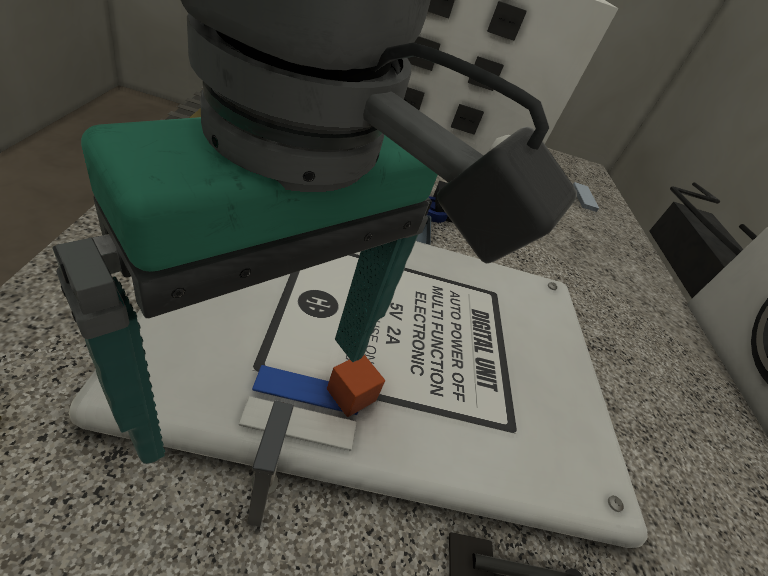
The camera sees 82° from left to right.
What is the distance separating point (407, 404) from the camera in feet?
1.992

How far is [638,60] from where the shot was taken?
2313mm

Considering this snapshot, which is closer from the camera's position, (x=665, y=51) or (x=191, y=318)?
(x=191, y=318)

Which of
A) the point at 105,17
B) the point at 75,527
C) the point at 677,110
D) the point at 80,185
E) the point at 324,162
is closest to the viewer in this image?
the point at 324,162

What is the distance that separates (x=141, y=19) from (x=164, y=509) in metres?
2.809

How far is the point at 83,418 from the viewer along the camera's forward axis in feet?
1.617

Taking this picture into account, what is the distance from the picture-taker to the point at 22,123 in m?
2.027

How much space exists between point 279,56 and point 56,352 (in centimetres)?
63.4

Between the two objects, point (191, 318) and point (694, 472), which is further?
point (694, 472)

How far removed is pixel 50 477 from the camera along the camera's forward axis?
475mm

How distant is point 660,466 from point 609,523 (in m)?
0.213

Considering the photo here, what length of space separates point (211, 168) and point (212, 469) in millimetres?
487

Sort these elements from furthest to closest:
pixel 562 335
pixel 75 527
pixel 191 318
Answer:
pixel 562 335 → pixel 191 318 → pixel 75 527

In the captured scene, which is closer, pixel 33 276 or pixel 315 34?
pixel 315 34

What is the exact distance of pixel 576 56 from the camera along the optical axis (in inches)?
45.59

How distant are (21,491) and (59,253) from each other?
1.546 ft

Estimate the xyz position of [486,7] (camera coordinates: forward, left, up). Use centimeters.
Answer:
(110.6, -25.8, 70.7)

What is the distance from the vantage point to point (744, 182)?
5.685ft

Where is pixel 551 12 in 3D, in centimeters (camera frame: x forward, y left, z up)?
(109.9, -42.0, 69.1)

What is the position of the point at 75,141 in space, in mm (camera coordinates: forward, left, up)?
(2153, 1514, 719)

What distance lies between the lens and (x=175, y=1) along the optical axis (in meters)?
2.340

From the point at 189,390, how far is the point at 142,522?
0.474 ft

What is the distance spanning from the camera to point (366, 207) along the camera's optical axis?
0.589 feet
